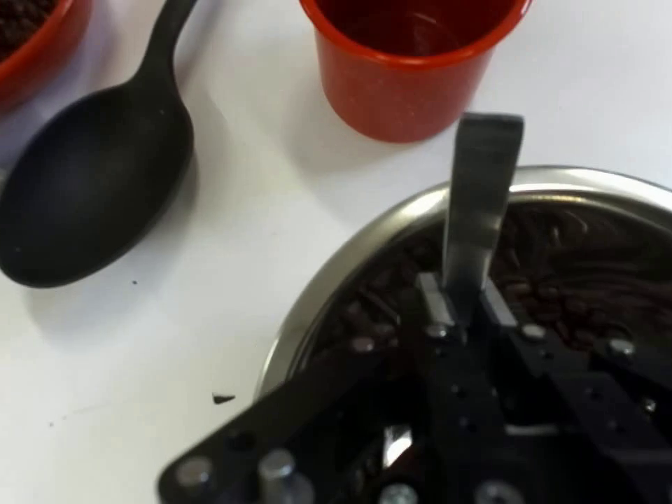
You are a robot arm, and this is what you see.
Assess if the large black spoon located at [95, 183] is at a larger distance from the camera than the point at [477, 366]. (Y/N)
Y

Assess if the point at [633, 366] is at a larger distance from the camera than the point at [437, 25]. (Y/N)
N

Assess if the point at [323, 29] is at a larger distance from the camera than the point at [274, 407]. (Y/N)
Y

please estimate depth for the point at [175, 484]
Measure in millimetres. Number only.
79

Where along the depth axis is the point at [226, 441], counting from the camera in millimetres? Number only.
90

How much distance lies between the point at [477, 366] and the large black spoon located at [95, 183], point to point in millimetres? Number only.
199

